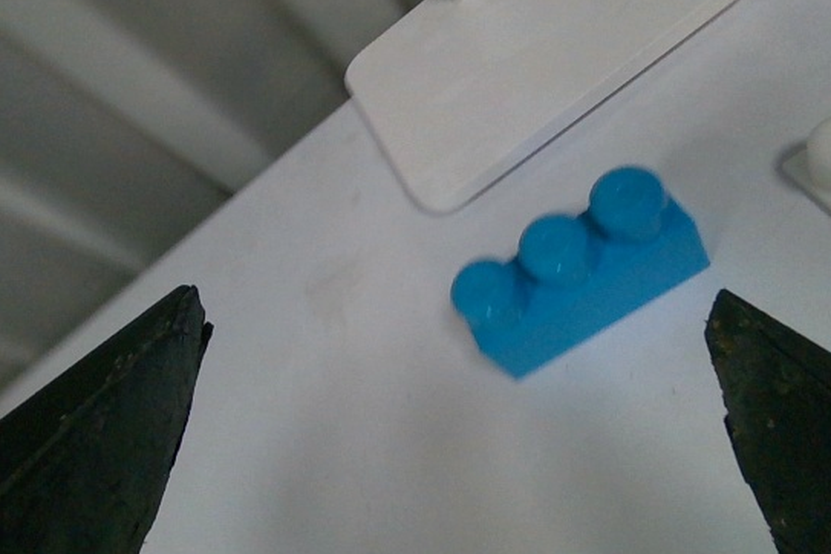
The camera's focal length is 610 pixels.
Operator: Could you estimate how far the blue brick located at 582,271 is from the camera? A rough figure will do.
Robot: 23 centimetres
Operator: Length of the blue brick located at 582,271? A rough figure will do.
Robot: 10 centimetres
